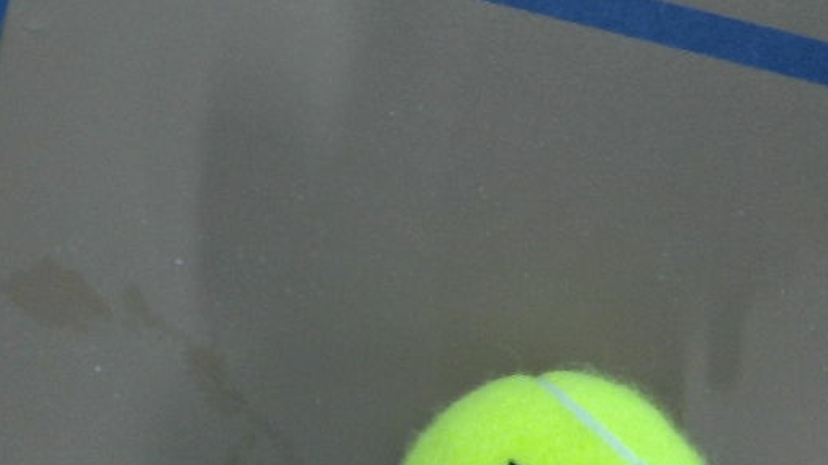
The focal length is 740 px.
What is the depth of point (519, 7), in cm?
17.8
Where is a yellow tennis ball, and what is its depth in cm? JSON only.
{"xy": [564, 446], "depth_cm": 13.4}
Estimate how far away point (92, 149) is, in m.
0.18
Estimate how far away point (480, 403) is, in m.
0.15
